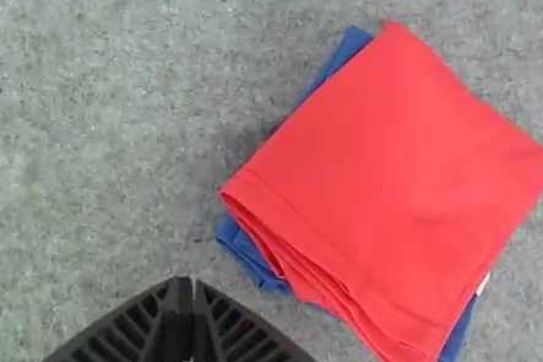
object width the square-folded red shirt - 143 mm
